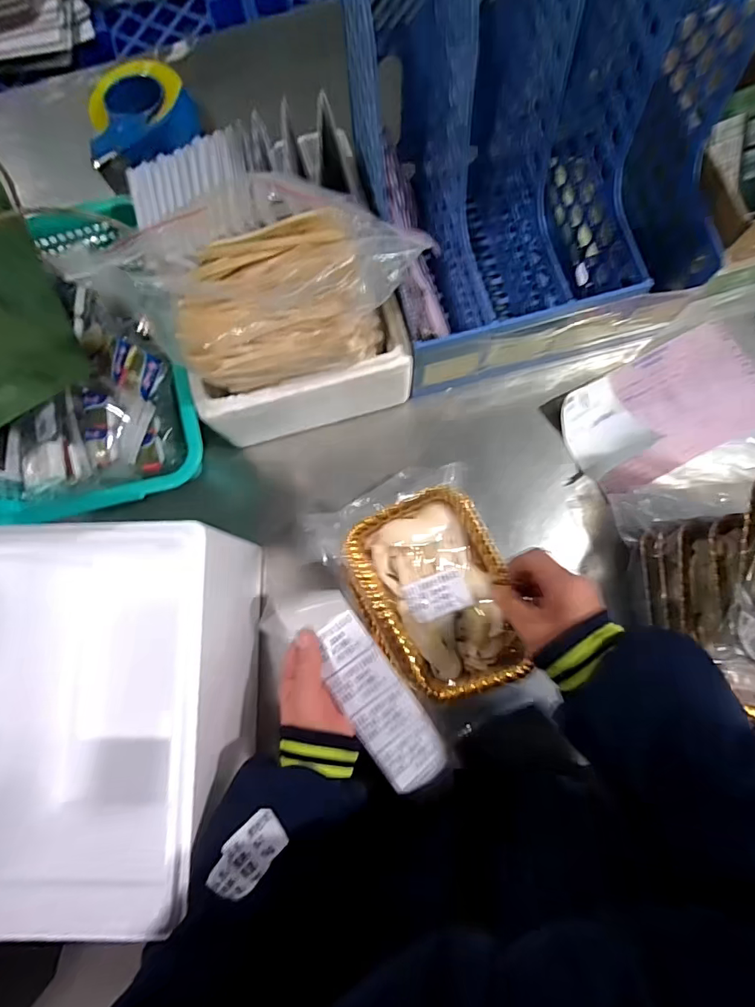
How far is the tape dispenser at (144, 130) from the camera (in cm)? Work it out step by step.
Opposite edges: (91, 161), (185, 88)
Physical span ≈ 16.4 cm
Apparent span = sqrt((185 - 91)^2 + (161 - 88)^2) = 119 px
Focal length ≈ 470 px
Distance from the camera = focal length * physical span / apparent span = 470 * 16.4 / 119 = 64.8 cm
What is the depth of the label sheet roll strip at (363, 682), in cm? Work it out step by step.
Opposite edges: (311, 602), (430, 783)
Physical span ≈ 20.6 cm
Apparent span = sqrt((430 - 311)^2 + (783 - 602)^2) = 217 px
Distance from the camera = focal length * physical span / apparent span = 470 * 20.6 / 217 = 44.6 cm
